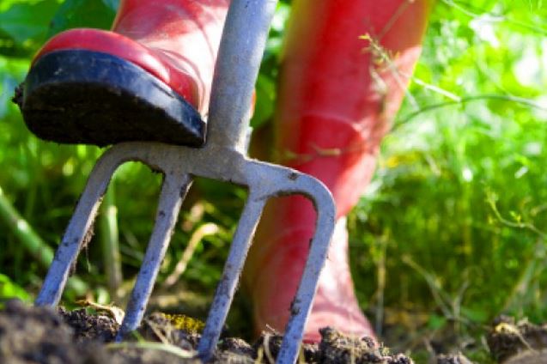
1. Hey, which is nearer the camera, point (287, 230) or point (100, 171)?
point (100, 171)
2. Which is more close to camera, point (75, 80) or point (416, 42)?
point (75, 80)
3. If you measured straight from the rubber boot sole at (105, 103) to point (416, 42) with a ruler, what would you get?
16.2 in
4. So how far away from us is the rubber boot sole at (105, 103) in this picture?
40.6 in
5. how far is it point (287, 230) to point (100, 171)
12.3 in
